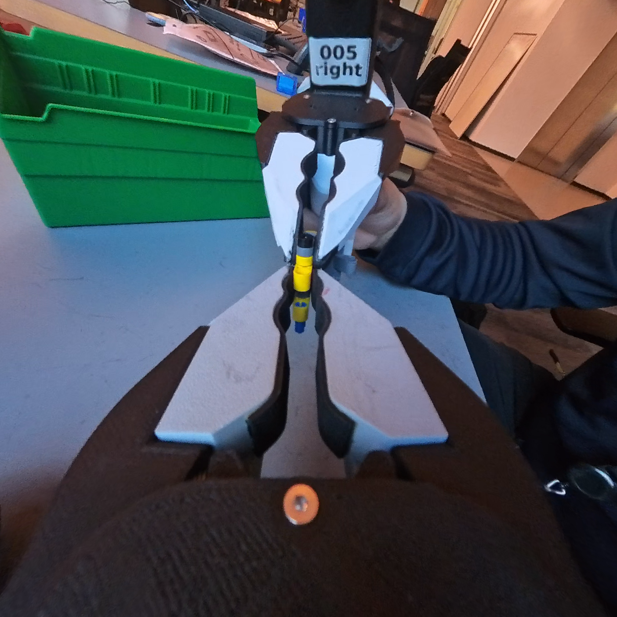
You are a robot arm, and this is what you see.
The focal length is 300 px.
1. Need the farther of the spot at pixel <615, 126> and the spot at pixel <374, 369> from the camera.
The spot at pixel <615, 126>.
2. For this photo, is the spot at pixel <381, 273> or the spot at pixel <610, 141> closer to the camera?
The spot at pixel <381, 273>.
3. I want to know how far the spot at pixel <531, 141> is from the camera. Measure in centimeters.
493.7 cm.
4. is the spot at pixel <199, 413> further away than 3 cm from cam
Yes.
